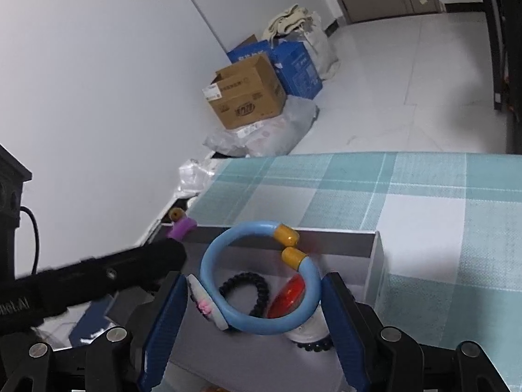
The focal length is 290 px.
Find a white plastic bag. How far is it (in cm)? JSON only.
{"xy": [276, 135], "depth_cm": 104.3}
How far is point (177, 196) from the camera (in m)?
1.131
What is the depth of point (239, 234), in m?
0.141
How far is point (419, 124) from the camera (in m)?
0.862
